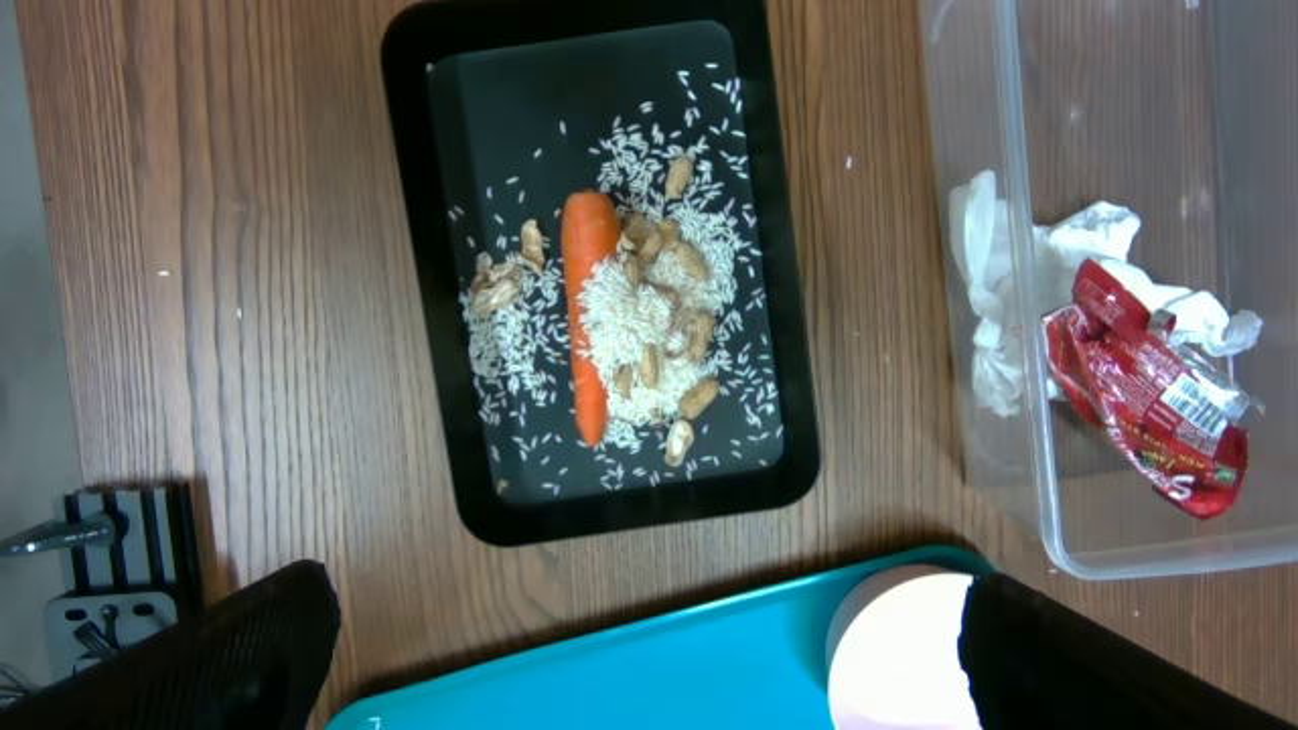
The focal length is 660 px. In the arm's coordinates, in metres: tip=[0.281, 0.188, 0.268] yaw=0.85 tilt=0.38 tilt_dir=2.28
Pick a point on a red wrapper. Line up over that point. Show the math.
Red wrapper: pixel (1146, 392)
Spot straight below the gripper: (621, 391)
Error right in the image ≈ 0.242 m
Error up in the image ≈ 0.009 m
Image right, in the arm's axes = (cos(yaw), sin(yaw)) = (cos(0.85), sin(0.85)) = (0.660, 0.751)
Image up, in the arm's axes = (-sin(yaw), cos(yaw)) = (-0.751, 0.660)
Move = error right × image right + error up × image up = 0.242 × (0.660, 0.751) + 0.009 × (-0.751, 0.660) = (0.153, 0.188) m
New position = tip + move = (0.281, 0.188) + (0.153, 0.188) = (0.434, 0.376) m
Distance to move = √(0.153² + 0.188²) = 0.242 m
Lined up before the move (within 0.02 m)? 0.242 ≥ 0.02, so no
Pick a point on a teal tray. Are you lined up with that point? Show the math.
Teal tray: pixel (714, 666)
Spot straight below the gripper: (621, 391)
Error right in the image ≈ 0.055 m
Error up in the image ≈ -0.162 m
Image right, in the arm's axes = (cos(yaw), sin(yaw)) = (cos(0.85), sin(0.85)) = (0.660, 0.751)
Image up, in the arm's axes = (-sin(yaw), cos(yaw)) = (-0.751, 0.660)
Move = error right × image right + error up × image up = 0.055 × (0.660, 0.751) + (-0.162) × (-0.751, 0.660) = (0.158, -0.066) m
New position = tip + move = (0.281, 0.188) + (0.158, -0.066) = (0.439, 0.122) m
Distance to move = √(0.158² + (-0.066)²) = 0.171 m
Lined up (within 0.02 m)? 0.171 ≥ 0.02, so no
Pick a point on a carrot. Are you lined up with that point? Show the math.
Carrot: pixel (593, 230)
Spot straight below the gripper: (621, 391)
Error right in the image ≈ -0.015 m
Error up in the image ≈ 0.082 m
Image right, in the arm's axes = (cos(yaw), sin(yaw)) = (cos(0.85), sin(0.85)) = (0.660, 0.751)
Image up, in the arm's axes = (-sin(yaw), cos(yaw)) = (-0.751, 0.660)
Move = error right × image right + error up × image up = -0.015 × (0.660, 0.751) + 0.082 × (-0.751, 0.660) = (-0.071, 0.043) m
New position = tip + move = (0.281, 0.188) + (-0.071, 0.043) = (0.210, 0.231) m
Distance to move = √((-0.071)² + 0.043²) = 0.083 m
Lined up (within 0.02 m)? 0.083 ≥ 0.02, so no
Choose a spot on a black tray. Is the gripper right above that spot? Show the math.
Black tray: pixel (439, 31)
Spot straight below the gripper: (621, 391)
Error right in the image ≈ -0.098 m
Error up in the image ≈ 0.188 m
Image right, in the arm's axes = (cos(yaw), sin(yaw)) = (cos(0.85), sin(0.85)) = (0.660, 0.751)
Image up, in the arm's axes = (-sin(yaw), cos(yaw)) = (-0.751, 0.660)
Move = error right × image right + error up × image up = -0.098 × (0.660, 0.751) + 0.188 × (-0.751, 0.660) = (-0.206, 0.050) m
New position = tip + move = (0.281, 0.188) + (-0.206, 0.050) = (0.075, 0.238) m
Distance to move = √((-0.206)² + 0.050²) = 0.212 m
Lined up (within 0.02 m)? 0.212 ≥ 0.02, so no
